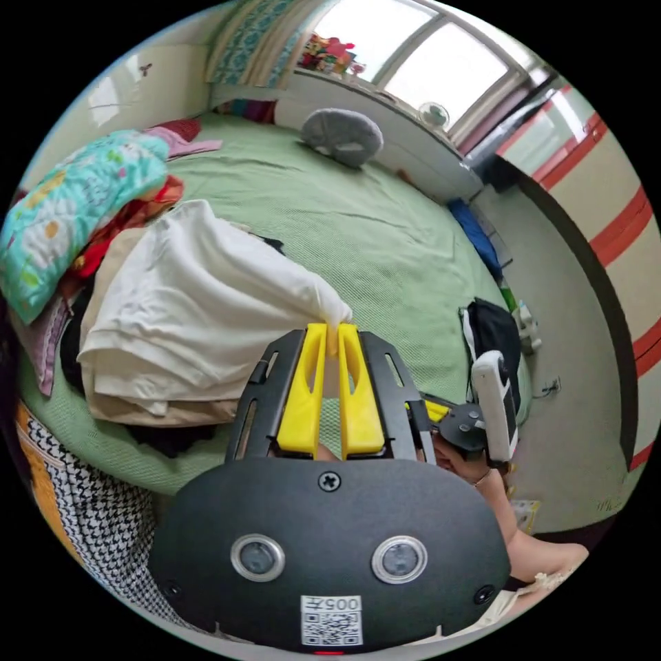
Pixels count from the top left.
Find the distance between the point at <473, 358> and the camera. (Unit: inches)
around 22.3 in

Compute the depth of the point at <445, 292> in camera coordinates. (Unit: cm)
around 71.7 cm

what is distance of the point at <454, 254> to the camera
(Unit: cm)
around 96.3 cm

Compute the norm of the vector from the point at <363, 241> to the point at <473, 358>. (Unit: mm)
around 555 mm

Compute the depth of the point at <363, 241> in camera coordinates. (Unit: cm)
around 61.5 cm

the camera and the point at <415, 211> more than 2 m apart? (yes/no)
no

